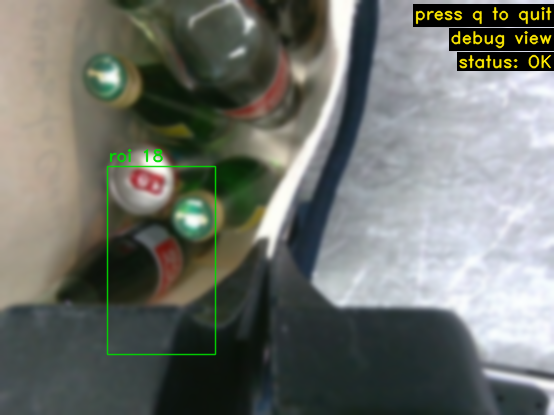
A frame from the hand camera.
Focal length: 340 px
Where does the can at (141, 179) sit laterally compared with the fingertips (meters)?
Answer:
0.098 m to the left.
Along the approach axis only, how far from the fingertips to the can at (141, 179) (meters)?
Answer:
Roughly 0.090 m.
